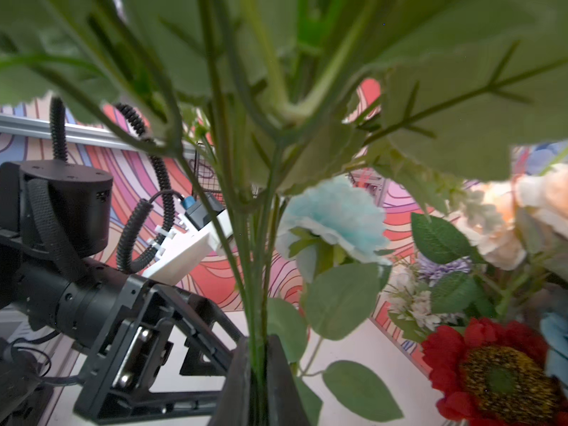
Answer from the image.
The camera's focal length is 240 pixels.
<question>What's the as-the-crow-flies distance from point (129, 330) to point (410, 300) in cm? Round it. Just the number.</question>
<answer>29</answer>
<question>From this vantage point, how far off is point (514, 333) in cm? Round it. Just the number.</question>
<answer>21</answer>
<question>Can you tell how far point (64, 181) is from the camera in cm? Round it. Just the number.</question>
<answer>15</answer>
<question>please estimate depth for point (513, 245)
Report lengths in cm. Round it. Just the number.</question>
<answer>18</answer>
